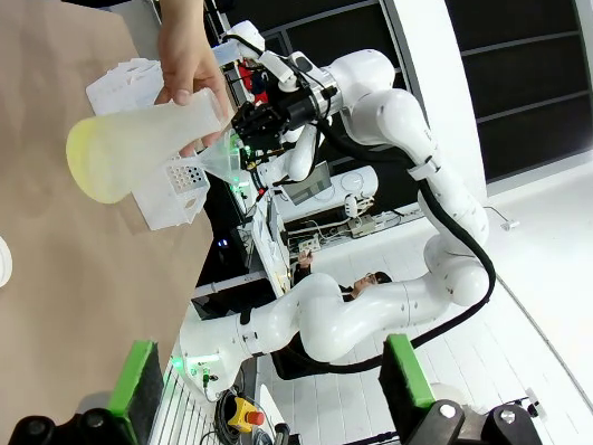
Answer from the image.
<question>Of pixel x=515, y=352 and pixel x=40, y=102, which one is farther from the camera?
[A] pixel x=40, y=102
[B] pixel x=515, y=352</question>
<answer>[B] pixel x=515, y=352</answer>
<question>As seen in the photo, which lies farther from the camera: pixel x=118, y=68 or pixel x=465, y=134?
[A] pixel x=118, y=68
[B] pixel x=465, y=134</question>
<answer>[B] pixel x=465, y=134</answer>
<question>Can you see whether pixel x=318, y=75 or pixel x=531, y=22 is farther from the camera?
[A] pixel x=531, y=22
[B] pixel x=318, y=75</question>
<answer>[A] pixel x=531, y=22</answer>
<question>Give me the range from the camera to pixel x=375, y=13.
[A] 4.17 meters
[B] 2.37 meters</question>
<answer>[A] 4.17 meters</answer>
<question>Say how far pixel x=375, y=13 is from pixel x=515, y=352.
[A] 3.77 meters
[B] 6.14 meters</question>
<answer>[A] 3.77 meters</answer>
